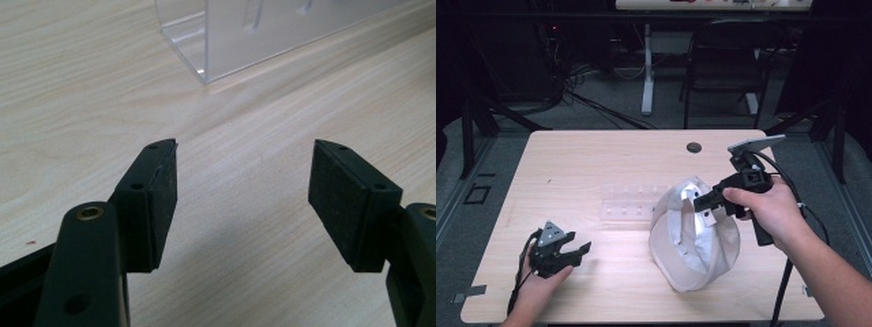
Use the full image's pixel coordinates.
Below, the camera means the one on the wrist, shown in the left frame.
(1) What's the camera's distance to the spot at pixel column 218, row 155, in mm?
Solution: 158 millimetres
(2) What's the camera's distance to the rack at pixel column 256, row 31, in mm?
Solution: 170 millimetres
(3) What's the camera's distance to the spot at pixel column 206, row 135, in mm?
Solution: 164 millimetres
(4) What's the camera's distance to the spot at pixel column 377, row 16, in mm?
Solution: 229 millimetres
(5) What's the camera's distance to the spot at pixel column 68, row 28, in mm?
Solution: 210 millimetres
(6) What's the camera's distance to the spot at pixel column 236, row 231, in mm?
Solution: 136 millimetres
